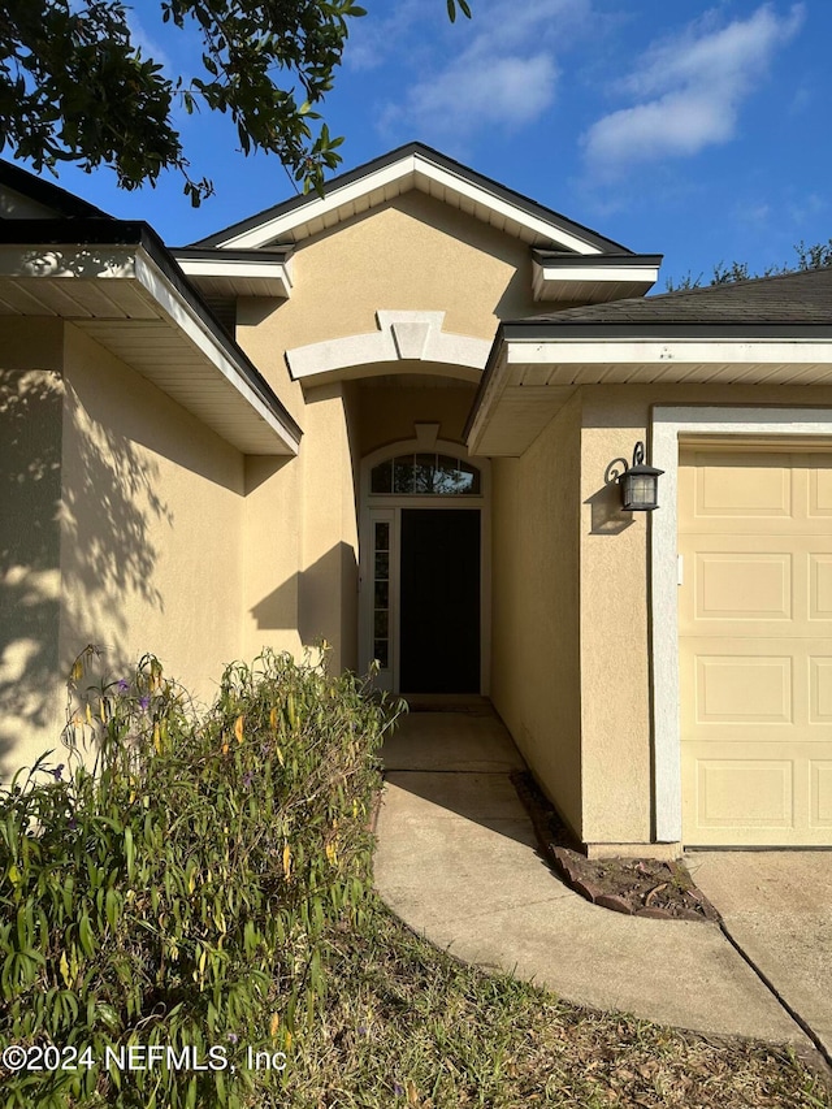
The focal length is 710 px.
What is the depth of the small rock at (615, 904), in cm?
377.9
